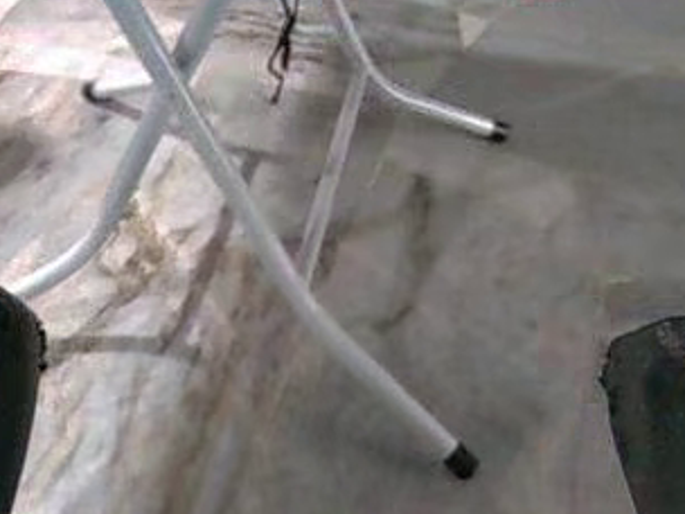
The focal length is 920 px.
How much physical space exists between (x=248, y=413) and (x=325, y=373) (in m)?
0.095

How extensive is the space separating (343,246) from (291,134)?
22.9 cm

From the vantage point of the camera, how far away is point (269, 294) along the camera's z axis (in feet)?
3.425

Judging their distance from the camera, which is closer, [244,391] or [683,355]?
[683,355]

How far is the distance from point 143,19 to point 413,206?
526 mm

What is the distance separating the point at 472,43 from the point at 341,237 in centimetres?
47.3

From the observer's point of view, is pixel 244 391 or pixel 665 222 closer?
pixel 244 391

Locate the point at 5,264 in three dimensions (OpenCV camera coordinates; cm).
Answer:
(-40.0, 1.0, 105.8)

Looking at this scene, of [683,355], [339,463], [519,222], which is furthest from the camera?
[519,222]

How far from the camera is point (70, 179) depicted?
46.15 inches

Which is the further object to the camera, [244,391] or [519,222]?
[519,222]

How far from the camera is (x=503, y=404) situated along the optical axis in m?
0.950

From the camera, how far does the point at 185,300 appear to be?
1032 mm

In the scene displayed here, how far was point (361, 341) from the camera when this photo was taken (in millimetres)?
1000

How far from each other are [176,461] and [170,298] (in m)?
0.215

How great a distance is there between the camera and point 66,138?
48.37 inches

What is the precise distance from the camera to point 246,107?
1297mm

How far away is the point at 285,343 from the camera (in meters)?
0.993

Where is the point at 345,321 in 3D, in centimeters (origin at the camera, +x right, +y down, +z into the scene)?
(0.2, 7.3, 102.0)

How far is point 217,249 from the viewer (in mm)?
1094

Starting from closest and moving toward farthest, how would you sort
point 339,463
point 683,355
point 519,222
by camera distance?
1. point 683,355
2. point 339,463
3. point 519,222

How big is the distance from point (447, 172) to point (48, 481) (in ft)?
2.080

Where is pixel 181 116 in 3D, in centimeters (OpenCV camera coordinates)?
(-13.2, -11.3, 74.7)
